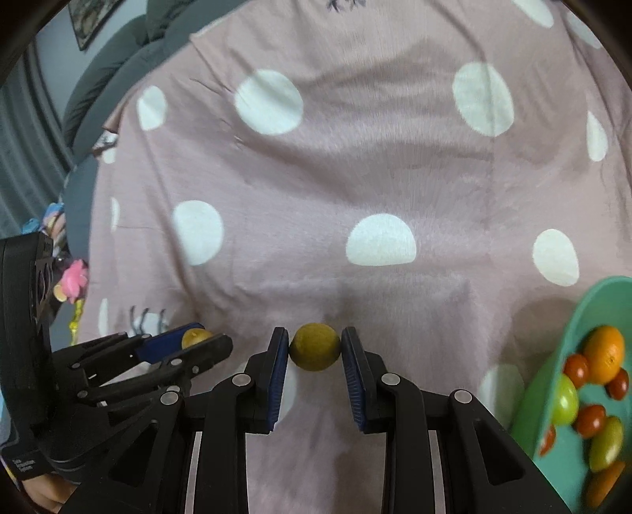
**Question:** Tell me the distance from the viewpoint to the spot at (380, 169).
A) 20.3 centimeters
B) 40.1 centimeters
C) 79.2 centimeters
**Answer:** A)

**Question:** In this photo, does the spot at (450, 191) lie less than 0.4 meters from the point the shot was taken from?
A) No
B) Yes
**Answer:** B)

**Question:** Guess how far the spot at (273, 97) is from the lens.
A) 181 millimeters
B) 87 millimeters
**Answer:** A)

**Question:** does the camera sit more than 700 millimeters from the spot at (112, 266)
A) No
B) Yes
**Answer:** A)

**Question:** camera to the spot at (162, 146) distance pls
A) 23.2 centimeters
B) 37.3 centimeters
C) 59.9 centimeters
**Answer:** A)

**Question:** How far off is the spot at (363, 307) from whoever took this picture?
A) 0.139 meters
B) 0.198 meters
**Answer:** B)

